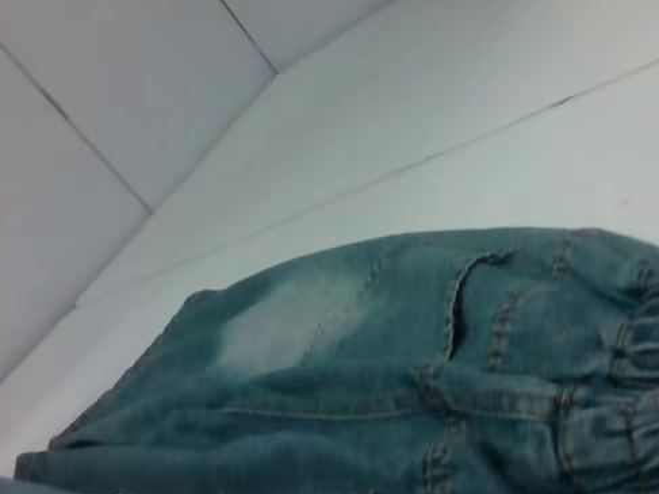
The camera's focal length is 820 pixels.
**Question:** Is the point at column 433, row 288 nearer the camera than the point at column 92, row 271, or is it the reverse? Tell me briefly.
**Answer:** Going with the point at column 433, row 288.

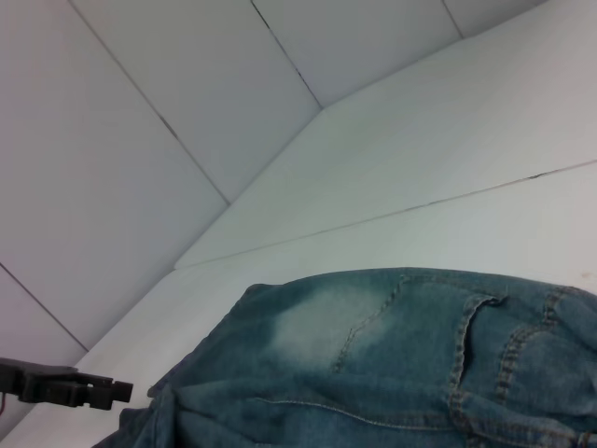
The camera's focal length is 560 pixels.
**Question:** Is the point at column 386, row 343 nearer the camera than the point at column 322, row 430, or is it the reverse? Tell me briefly.
**Answer:** Going with the point at column 322, row 430.

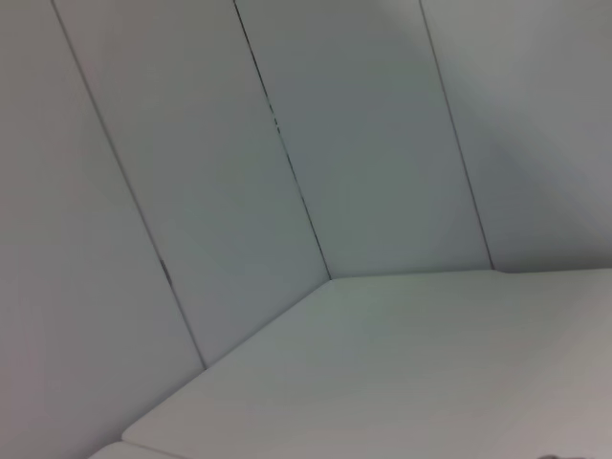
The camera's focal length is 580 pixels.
**Question:** Is the point at column 280, row 275 nearer the camera than the point at column 14, row 137, or is it the reverse? Tell me briefly.
**Answer:** Going with the point at column 14, row 137.

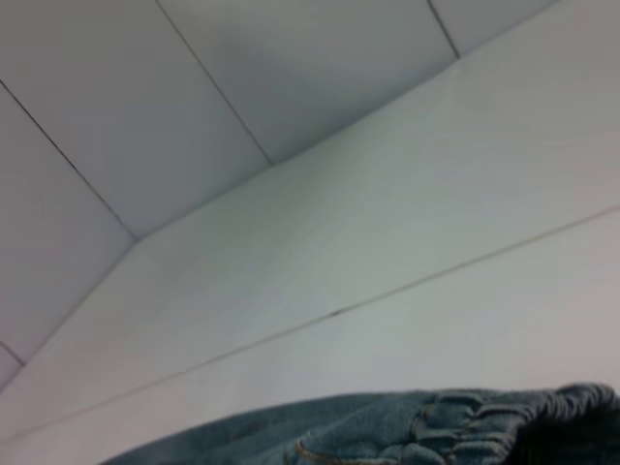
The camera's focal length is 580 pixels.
**Question:** Is the point at column 229, row 424 nearer the camera than the point at column 139, row 146, or is it the reverse? Tell me briefly.
**Answer:** Going with the point at column 229, row 424.

